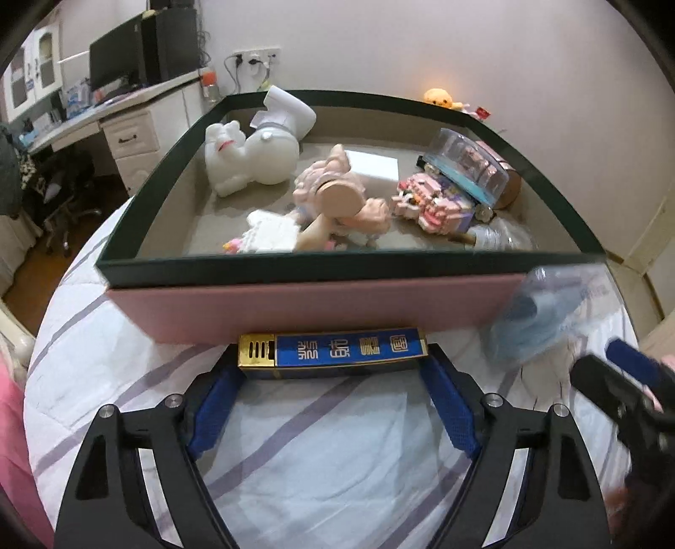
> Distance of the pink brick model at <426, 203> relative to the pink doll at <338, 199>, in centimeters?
8.4
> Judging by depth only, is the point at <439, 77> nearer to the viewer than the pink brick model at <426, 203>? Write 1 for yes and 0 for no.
0
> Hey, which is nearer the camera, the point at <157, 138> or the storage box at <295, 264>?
storage box at <295, 264>
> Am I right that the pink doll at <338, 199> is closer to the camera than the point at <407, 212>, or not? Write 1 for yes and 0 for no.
1
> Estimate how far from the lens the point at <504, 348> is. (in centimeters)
10.3
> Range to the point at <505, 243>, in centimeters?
13.0
